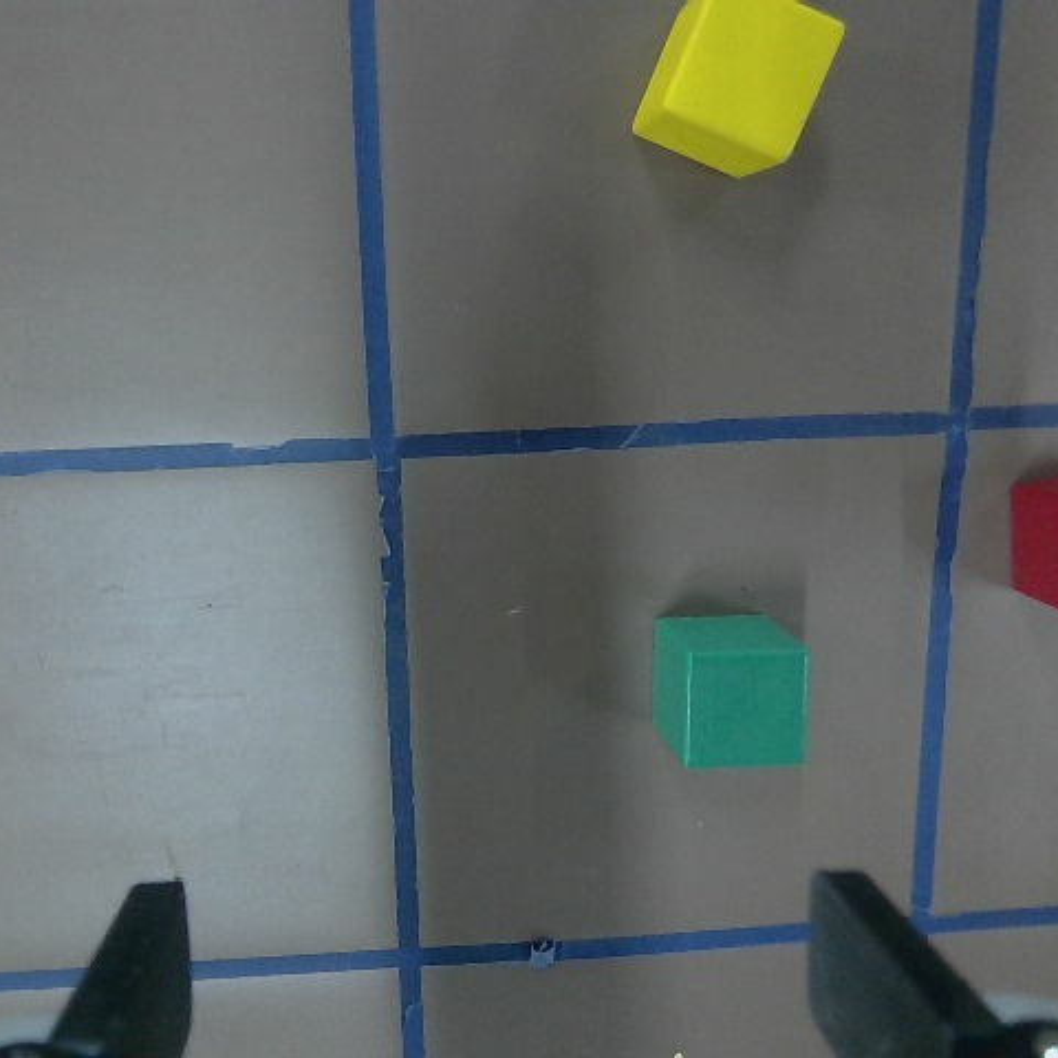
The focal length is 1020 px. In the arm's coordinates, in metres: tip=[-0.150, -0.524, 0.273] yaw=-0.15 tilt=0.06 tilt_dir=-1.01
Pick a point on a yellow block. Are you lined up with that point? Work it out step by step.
Yellow block: pixel (741, 71)
Going straight down, the gripper lands at: (417, 562)
Error right in the image ≈ 0.113 m
Error up in the image ≈ 0.182 m
Image right, in the arm's axes = (cos(yaw), sin(yaw)) = (cos(-0.15), sin(-0.15)) = (0.989, -0.149)
Image up, in the arm's axes = (-sin(yaw), cos(yaw)) = (0.149, 0.989)
Move = error right × image right + error up × image up = 0.113 × (0.989, -0.149) + 0.182 × (0.149, 0.989) = (0.139, 0.163) m
Goal = tip + move = (-0.150, -0.524) + (0.139, 0.163) = (-0.011, -0.361) m
Distance to move = √(0.139² + 0.163²) = 0.214 m
Lined up (within 0.02 m)? 0.214 ≥ 0.02, so no
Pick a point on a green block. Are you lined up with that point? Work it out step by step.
Green block: pixel (730, 673)
Going straight down, the gripper lands at: (417, 562)
Error right in the image ≈ 0.119 m
Error up in the image ≈ -0.038 m
Image right, in the arm's axes = (cos(yaw), sin(yaw)) = (cos(-0.15), sin(-0.15)) = (0.989, -0.149)
Image up, in the arm's axes = (-sin(yaw), cos(yaw)) = (0.149, 0.989)
Move = error right × image right + error up × image up = 0.119 × (0.989, -0.149) + (-0.038) × (0.149, 0.989) = (0.112, -0.055) m
Goal = tip + move = (-0.150, -0.524) + (0.112, -0.055) = (-0.038, -0.579) m
Distance to move = √(0.112² + (-0.055)²) = 0.125 m
Lined up (within 0.02 m)? 0.125 ≥ 0.02, so no
